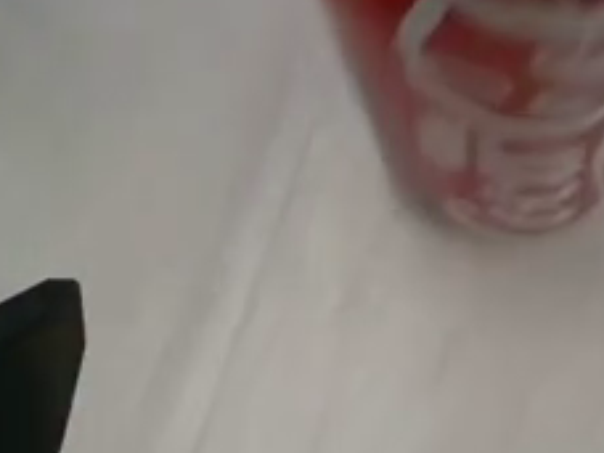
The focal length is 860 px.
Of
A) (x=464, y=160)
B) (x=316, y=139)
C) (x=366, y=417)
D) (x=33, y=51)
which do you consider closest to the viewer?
(x=464, y=160)

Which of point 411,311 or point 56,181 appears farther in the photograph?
point 56,181

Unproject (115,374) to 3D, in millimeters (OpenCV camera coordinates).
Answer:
(-51, 40, 234)

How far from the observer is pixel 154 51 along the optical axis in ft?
0.87

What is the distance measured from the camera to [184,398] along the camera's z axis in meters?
0.23

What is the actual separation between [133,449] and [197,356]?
0.03 metres

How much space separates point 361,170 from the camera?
23.7cm

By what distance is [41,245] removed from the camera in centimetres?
25.3

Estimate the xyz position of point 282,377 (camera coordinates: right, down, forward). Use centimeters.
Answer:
(-0.5, 3.9, 22.4)

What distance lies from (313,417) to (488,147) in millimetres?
90

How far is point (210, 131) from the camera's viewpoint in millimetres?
252

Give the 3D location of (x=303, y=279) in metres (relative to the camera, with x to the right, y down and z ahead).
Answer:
(0.000, 0.014, 0.231)

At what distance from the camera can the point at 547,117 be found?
0.499 ft

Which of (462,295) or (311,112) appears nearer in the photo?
(462,295)

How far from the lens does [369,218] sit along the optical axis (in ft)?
0.76

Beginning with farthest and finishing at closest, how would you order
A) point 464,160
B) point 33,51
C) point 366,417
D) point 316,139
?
point 33,51 > point 316,139 > point 366,417 > point 464,160

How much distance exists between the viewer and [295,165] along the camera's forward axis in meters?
0.24

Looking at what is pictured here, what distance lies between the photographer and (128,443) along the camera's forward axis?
0.23 m

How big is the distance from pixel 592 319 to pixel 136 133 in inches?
5.45

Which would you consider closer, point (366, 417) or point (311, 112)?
point (366, 417)

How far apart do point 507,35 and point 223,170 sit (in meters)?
0.13

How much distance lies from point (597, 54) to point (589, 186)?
0.06 metres

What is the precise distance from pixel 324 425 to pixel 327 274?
3.9 centimetres
